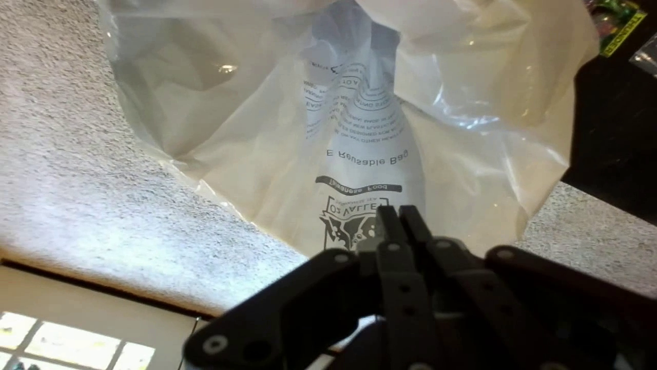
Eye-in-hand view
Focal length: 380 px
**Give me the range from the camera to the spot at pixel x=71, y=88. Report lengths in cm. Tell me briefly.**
Along the camera's viewing axis, the spot at pixel x=71, y=88 is 120.6 cm out.

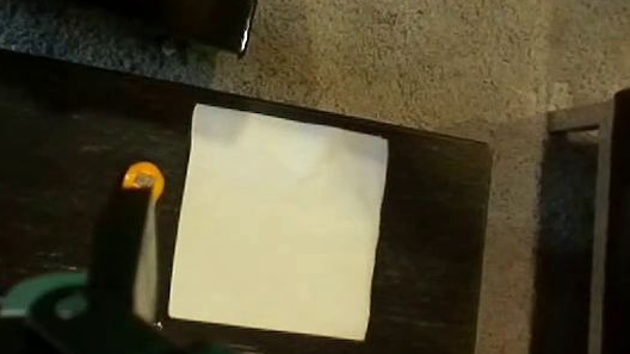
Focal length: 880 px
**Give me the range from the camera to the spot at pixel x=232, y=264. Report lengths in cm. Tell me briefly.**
Along the camera's viewing axis, the spot at pixel x=232, y=264 is 68.6 cm out.

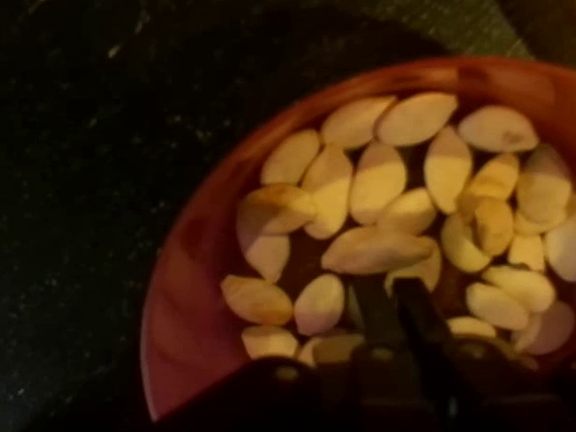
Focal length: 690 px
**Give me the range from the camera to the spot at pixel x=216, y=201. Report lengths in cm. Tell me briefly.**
Along the camera's viewing axis, the spot at pixel x=216, y=201 is 16.1 cm out.

